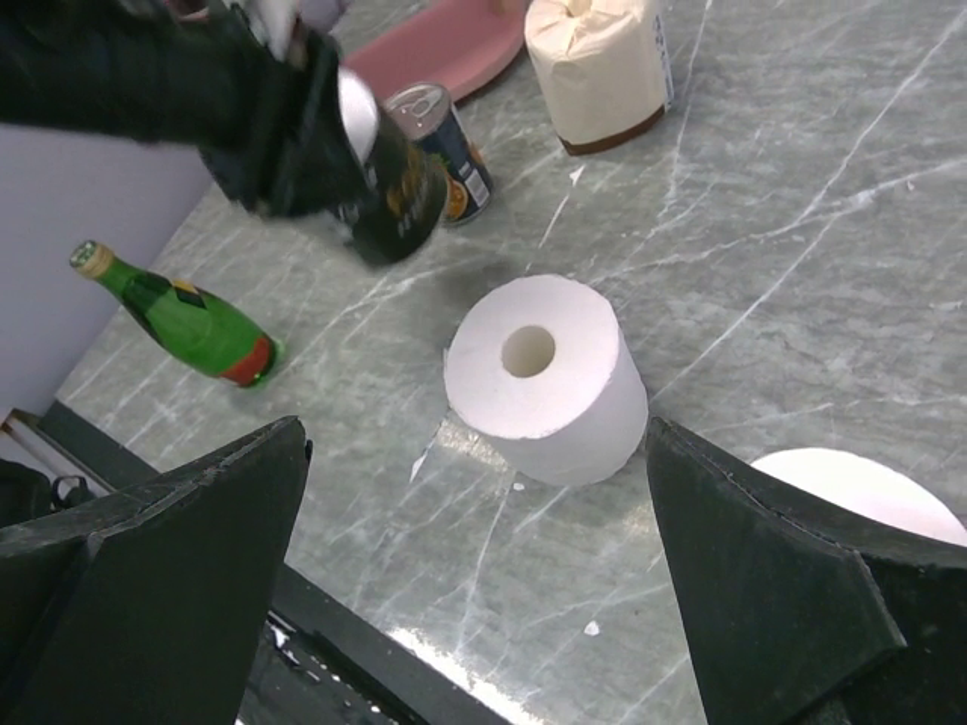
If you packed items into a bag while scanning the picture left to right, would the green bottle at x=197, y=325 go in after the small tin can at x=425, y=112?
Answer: no
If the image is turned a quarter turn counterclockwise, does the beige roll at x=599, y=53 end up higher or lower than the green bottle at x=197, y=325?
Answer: higher
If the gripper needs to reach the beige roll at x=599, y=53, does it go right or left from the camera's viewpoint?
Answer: right
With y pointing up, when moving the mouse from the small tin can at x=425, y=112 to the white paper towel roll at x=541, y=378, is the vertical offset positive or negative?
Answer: negative
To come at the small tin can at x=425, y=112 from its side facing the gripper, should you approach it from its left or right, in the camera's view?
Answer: right
